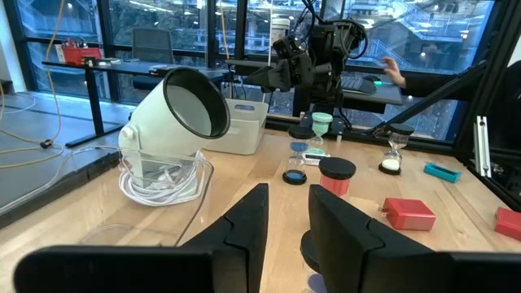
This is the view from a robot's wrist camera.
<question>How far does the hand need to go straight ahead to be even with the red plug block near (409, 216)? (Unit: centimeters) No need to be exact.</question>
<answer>22 centimeters</answer>
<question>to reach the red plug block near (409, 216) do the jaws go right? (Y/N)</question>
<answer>Y</answer>
